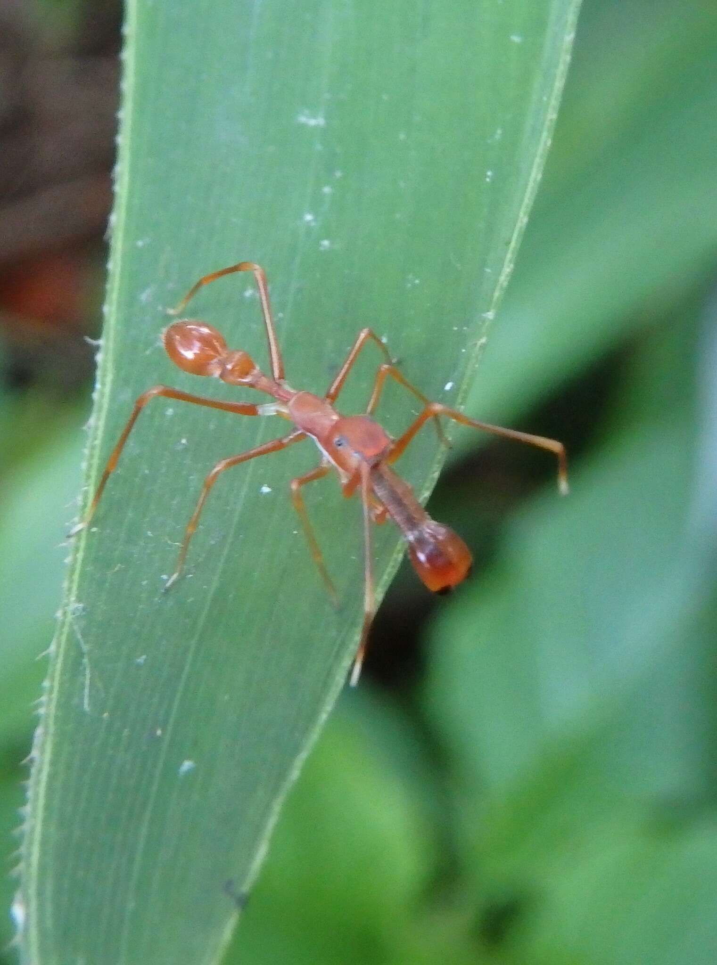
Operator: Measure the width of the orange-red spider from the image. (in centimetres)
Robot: ~1.0 centimetres.
